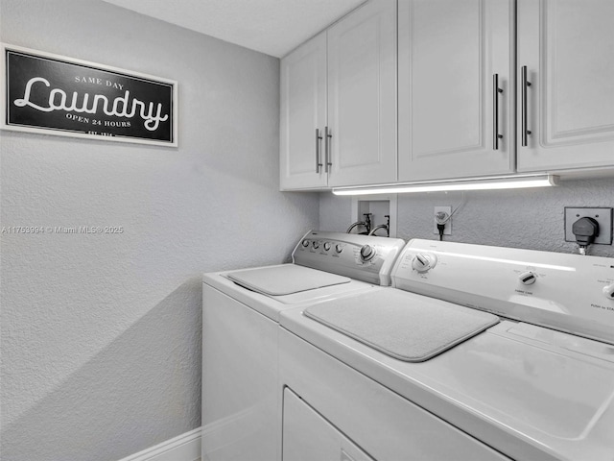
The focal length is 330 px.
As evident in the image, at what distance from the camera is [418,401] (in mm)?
670

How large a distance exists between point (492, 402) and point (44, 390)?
5.47ft

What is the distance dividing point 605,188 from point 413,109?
0.65 metres

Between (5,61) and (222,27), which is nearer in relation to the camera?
(5,61)

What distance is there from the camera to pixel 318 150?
1.64 meters

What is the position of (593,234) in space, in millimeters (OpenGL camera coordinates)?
(901, -14, -1050)

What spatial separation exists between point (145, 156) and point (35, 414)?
3.88ft

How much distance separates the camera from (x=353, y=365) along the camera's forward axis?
0.81m

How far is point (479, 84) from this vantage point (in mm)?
1018

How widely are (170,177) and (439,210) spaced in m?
1.29

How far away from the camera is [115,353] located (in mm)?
1550

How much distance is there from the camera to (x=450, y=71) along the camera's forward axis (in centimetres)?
109

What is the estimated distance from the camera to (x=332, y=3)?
1.42 m

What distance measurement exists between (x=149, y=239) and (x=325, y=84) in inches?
44.3

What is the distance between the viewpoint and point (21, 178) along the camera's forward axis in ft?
4.35

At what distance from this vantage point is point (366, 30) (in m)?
1.37

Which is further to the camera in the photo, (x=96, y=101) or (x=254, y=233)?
(x=254, y=233)

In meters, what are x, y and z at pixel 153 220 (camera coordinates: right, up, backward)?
(-0.75, 0.05, -1.62)

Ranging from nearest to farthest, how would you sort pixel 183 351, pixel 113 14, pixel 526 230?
1. pixel 526 230
2. pixel 113 14
3. pixel 183 351

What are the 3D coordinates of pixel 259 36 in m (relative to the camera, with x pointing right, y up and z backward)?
(-0.24, 0.99, -1.71)

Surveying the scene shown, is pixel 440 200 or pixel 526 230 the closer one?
pixel 526 230

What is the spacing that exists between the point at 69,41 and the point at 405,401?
1.79 meters

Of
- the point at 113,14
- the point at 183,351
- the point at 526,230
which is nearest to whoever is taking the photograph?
the point at 526,230
